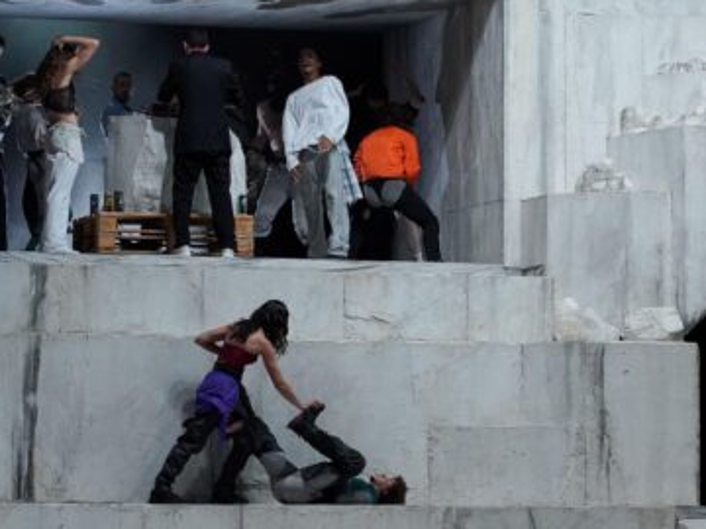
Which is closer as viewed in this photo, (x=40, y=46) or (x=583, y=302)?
(x=583, y=302)

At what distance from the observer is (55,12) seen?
2122cm

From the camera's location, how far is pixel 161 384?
1535 cm

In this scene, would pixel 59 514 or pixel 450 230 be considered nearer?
pixel 59 514

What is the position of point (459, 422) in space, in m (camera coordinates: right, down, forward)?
(0.67, 0.99, 16.16)

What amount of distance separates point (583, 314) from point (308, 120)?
2677mm

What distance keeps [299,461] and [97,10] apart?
6.55 metres

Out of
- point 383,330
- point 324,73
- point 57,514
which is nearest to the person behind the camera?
point 57,514

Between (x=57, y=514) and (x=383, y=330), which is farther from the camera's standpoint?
(x=383, y=330)

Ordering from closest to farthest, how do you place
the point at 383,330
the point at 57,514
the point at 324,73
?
the point at 57,514 < the point at 383,330 < the point at 324,73

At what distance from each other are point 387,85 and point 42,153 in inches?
157

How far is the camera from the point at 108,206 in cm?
1918

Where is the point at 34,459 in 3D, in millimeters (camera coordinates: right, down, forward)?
(-1874, 1147, 15153)

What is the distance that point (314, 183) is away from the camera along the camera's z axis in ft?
61.7

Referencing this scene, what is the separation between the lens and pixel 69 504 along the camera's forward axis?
13.8m

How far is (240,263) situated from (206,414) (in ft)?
8.76

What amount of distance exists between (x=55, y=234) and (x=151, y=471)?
3210 millimetres

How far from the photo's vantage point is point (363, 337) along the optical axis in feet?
55.6

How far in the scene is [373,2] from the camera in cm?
1981

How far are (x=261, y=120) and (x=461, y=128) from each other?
1941mm

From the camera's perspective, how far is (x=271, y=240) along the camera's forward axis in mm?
21373

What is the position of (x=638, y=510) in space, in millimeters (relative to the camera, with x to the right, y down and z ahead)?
(1642, 1416, 14886)

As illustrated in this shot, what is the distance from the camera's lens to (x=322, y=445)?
48.5 ft
